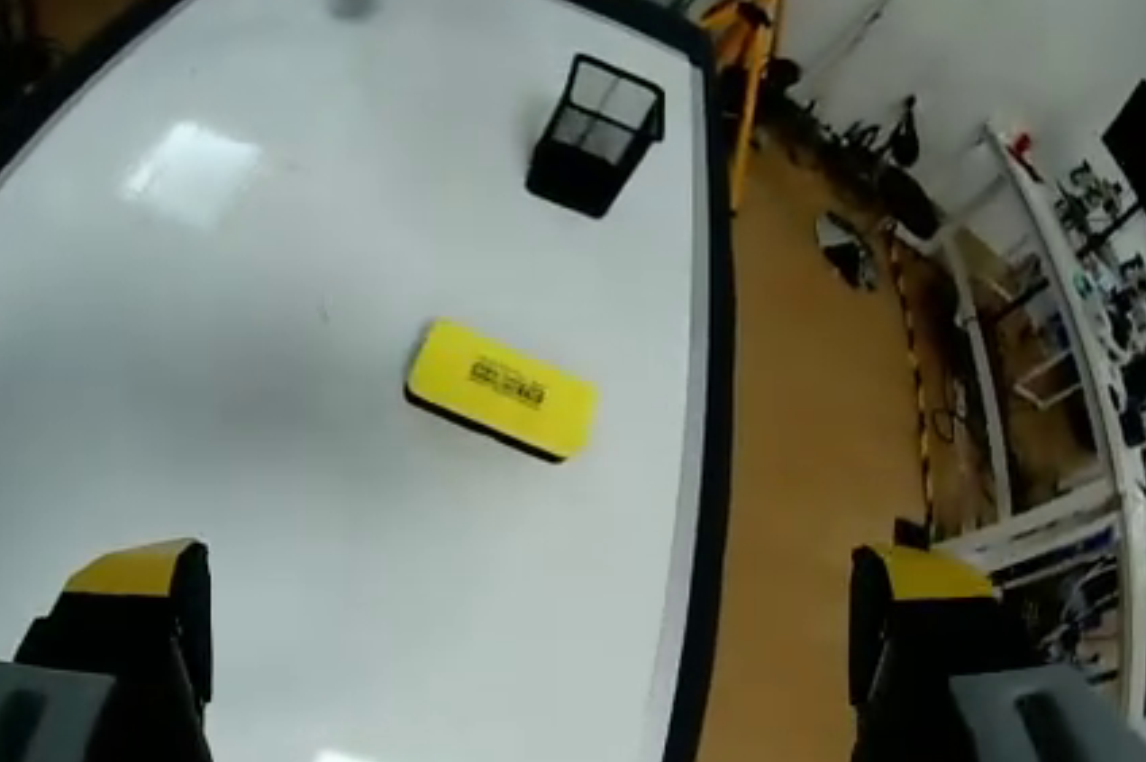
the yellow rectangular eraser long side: 4 inches
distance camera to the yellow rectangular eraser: 13 inches
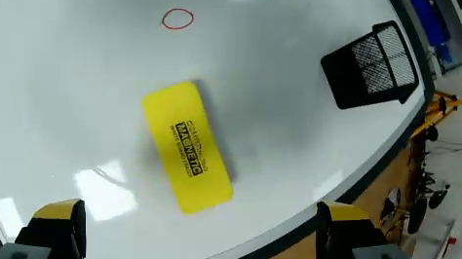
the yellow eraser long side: 4 inches
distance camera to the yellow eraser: 7 inches
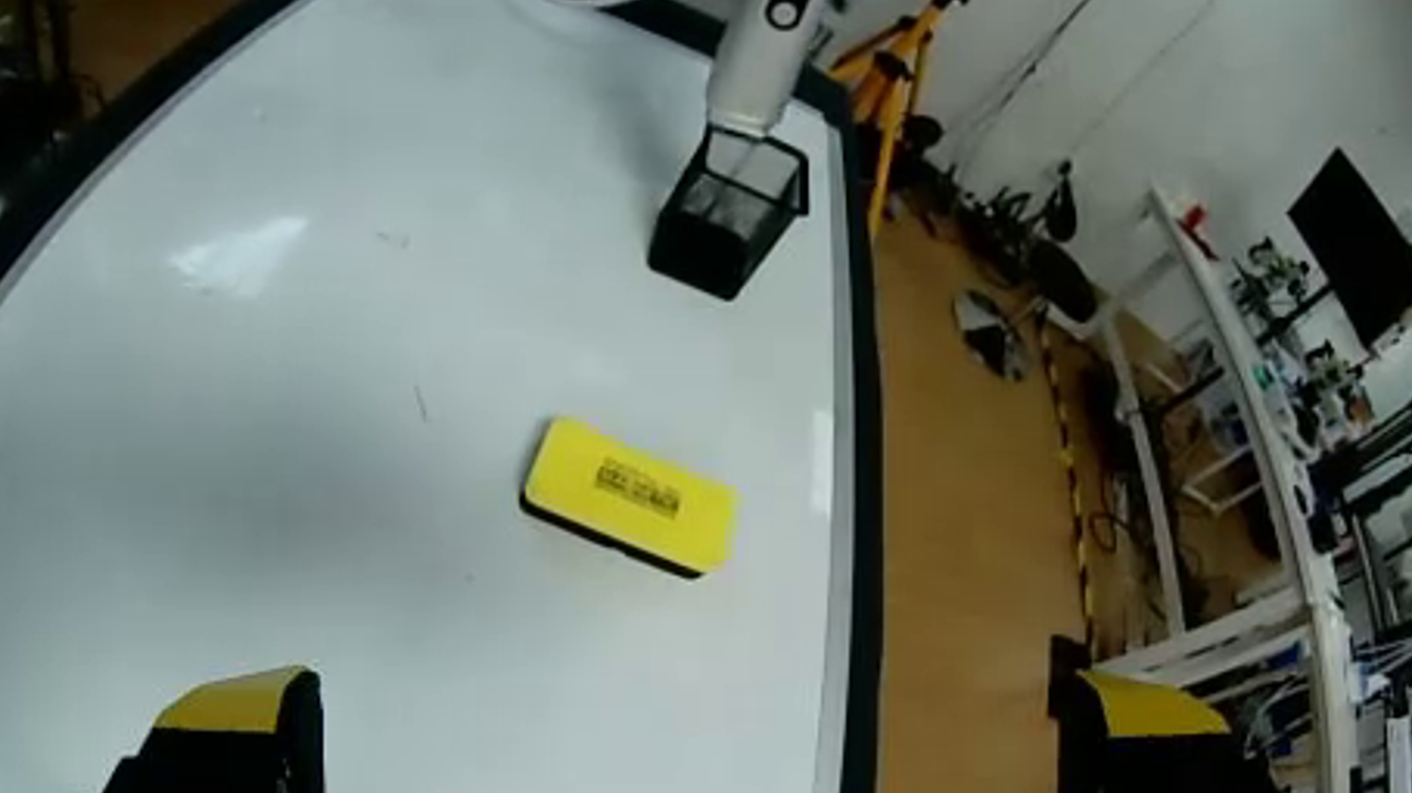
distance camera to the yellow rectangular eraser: 13 inches
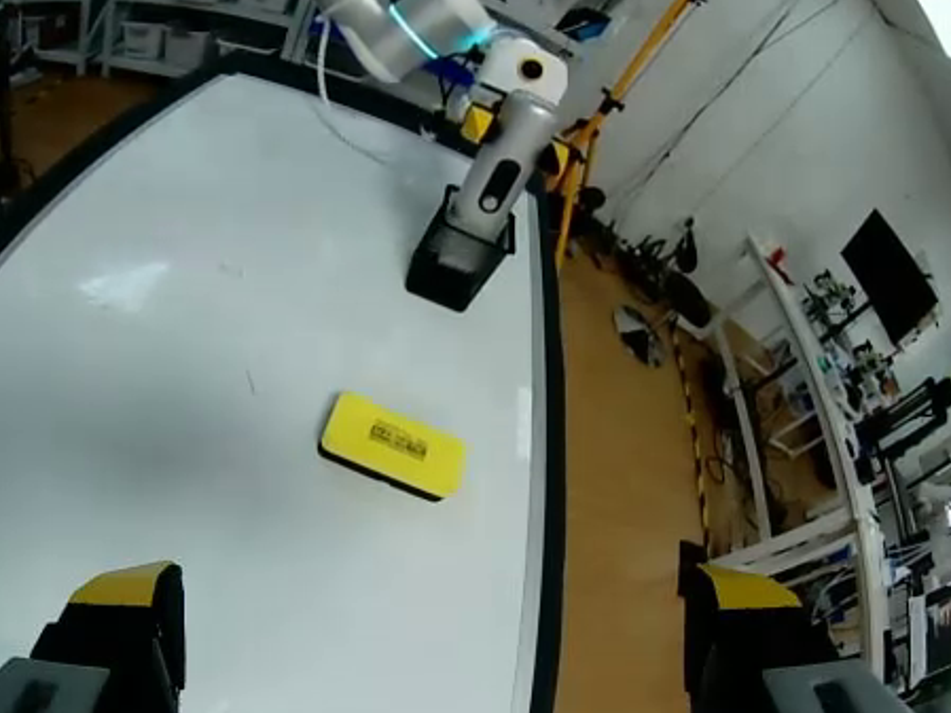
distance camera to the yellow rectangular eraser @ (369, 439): 13 inches
